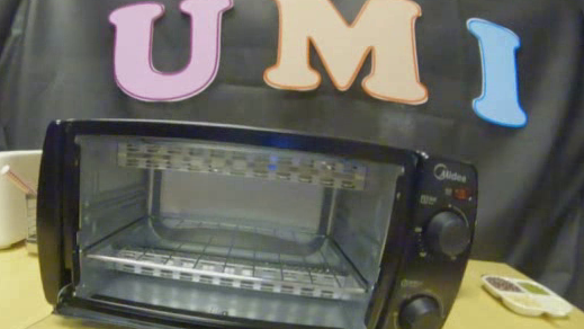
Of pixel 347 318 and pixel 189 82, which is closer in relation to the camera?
pixel 347 318

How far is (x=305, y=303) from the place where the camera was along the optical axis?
1.027 feet

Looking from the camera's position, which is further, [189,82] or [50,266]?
[189,82]

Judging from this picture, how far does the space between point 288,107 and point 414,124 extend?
0.907 ft

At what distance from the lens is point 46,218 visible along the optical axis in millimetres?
244

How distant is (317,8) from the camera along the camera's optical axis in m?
0.77

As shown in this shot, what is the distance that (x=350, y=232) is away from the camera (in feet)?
1.24

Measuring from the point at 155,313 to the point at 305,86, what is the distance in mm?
625

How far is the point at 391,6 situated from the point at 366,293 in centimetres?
76.5

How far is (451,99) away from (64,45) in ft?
3.03

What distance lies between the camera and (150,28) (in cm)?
77.0

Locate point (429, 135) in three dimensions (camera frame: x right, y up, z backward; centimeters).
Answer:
(30.8, 8.7, -78.8)

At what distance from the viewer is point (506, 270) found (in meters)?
0.71

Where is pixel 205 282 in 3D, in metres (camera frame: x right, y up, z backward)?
(-0.077, -0.122, -0.311)

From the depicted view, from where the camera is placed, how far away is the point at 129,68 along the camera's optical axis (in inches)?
30.26

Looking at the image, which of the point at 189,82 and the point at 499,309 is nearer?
the point at 499,309

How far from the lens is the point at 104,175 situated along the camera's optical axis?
0.31m
